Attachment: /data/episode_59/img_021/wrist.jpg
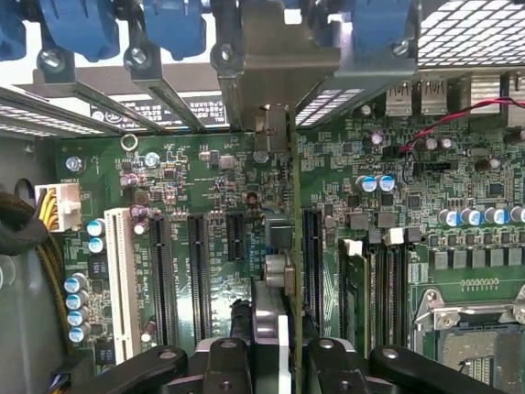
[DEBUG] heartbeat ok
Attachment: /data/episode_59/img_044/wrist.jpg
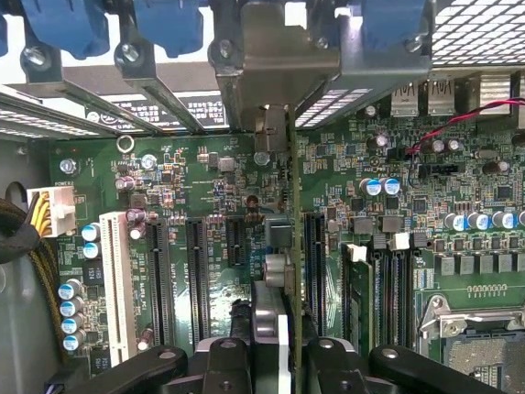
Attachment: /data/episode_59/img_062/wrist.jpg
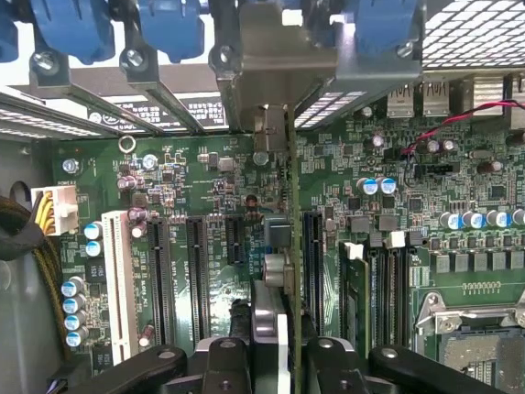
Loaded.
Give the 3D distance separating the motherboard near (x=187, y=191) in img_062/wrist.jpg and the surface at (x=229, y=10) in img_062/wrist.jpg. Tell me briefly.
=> 124 millimeters or so.
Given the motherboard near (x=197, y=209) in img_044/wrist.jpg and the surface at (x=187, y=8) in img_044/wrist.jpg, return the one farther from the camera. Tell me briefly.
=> Probably the motherboard near (x=197, y=209) in img_044/wrist.jpg.
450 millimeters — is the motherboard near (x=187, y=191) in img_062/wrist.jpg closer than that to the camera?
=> yes
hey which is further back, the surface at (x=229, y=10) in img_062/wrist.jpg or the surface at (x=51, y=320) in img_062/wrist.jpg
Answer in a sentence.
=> It's the surface at (x=51, y=320) in img_062/wrist.jpg.
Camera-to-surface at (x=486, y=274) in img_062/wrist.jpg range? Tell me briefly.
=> Roughly 203 millimeters from the viewpoint.
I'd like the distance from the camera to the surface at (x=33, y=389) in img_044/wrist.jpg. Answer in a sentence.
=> I'd estimate 169 millimeters.
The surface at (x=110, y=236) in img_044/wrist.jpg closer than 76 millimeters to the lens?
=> no
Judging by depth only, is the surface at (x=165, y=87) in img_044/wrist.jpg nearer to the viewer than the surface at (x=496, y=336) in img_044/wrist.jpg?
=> yes
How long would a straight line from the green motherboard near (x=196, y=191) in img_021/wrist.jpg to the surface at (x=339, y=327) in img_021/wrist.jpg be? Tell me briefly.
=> Estimated: 110 millimeters.
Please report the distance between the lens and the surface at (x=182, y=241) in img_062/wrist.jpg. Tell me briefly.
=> Looks like 192 millimeters.
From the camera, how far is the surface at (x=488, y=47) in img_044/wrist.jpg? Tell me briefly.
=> About 133 millimeters.
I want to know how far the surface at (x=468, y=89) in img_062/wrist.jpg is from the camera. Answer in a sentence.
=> The surface at (x=468, y=89) in img_062/wrist.jpg sits about 170 millimeters away.
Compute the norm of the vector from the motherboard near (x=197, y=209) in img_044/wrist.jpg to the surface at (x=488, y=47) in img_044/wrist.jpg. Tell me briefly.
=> Close to 142 millimeters.
